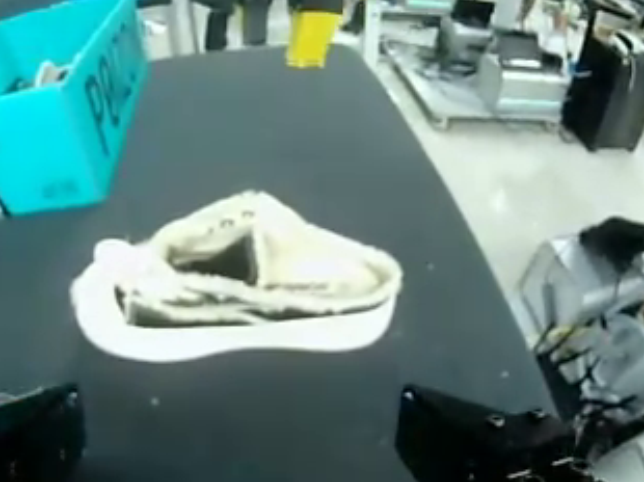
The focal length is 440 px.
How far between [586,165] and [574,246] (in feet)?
3.573

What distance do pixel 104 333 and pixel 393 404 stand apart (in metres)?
0.233

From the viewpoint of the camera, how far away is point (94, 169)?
16.88 inches

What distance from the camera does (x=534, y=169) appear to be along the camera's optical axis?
5.824 feet

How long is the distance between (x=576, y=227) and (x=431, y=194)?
4.543 ft

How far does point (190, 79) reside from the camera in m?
0.671

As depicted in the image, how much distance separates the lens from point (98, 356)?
32.8 centimetres

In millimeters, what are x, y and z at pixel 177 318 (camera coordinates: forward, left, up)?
(302, 103, -57)

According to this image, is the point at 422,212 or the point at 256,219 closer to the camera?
the point at 256,219

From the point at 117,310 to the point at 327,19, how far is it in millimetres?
253

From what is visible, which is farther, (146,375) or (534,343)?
(534,343)

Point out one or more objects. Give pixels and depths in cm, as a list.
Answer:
- shoebox [30,115]: 35.3 cm
- shoe [237,289]: 26.9 cm

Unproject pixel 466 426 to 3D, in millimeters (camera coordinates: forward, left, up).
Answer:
(80, -31, -37)

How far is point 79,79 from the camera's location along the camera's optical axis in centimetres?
39.0

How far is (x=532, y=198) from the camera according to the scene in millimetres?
1640

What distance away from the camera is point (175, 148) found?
0.532 metres

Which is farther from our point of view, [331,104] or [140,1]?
[140,1]

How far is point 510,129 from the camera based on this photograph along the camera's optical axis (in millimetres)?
1981
